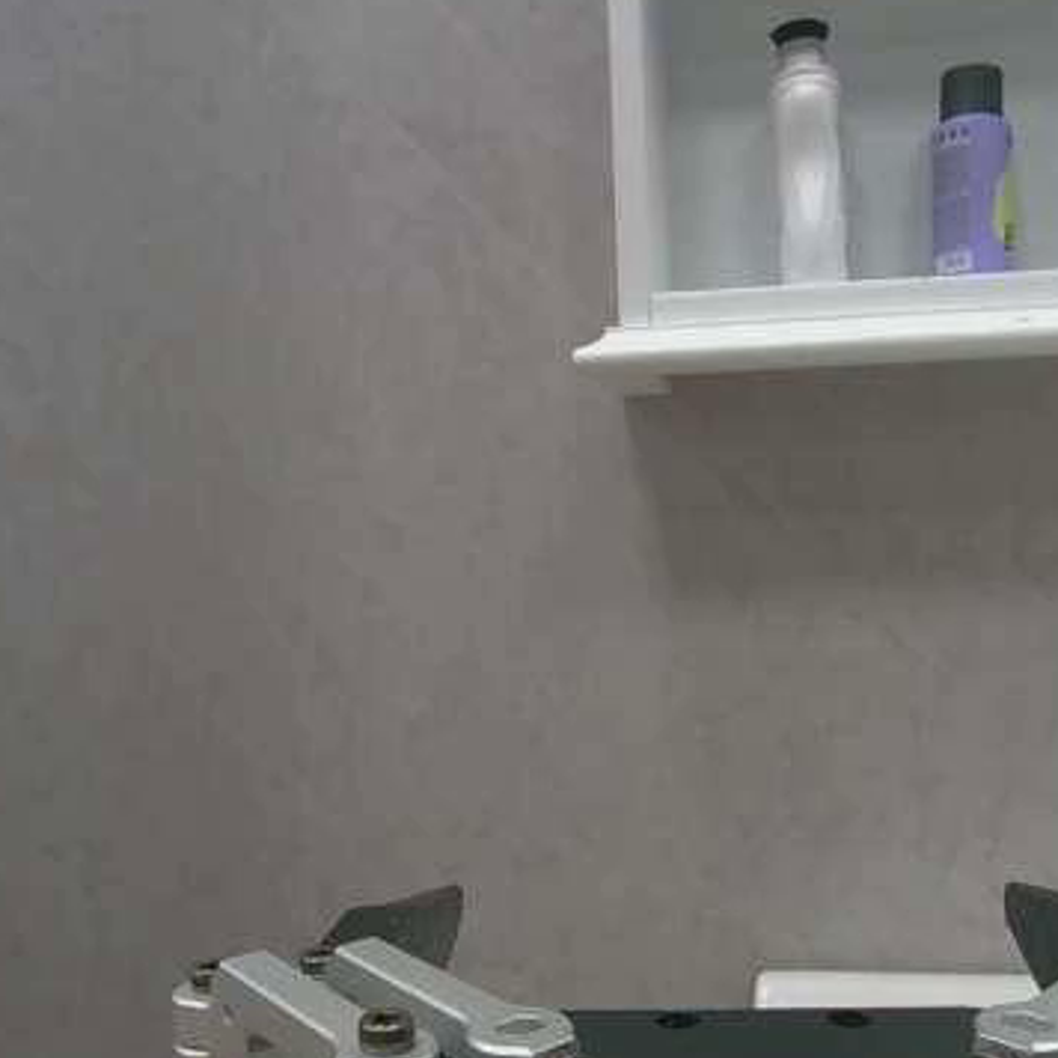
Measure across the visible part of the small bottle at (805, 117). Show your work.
True size ~ 14.5 cm
Opposite edges: (801, 19), (814, 280)
Apparent size = sqrt((814 - 801)**2 + (280 - 19)**2) = 261 px
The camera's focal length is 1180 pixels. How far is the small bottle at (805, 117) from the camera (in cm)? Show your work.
Distance from the camera = focal length * true size / apparent size = 1180 * 14.5 / 261 = 65.6 cm
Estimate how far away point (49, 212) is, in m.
0.79
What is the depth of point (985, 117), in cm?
63.0
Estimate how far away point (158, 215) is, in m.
0.78
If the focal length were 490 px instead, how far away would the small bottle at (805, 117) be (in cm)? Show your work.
Distance from the camera = focal length * true size / apparent size = 490 * 14.5 / 261 = 27.2 cm
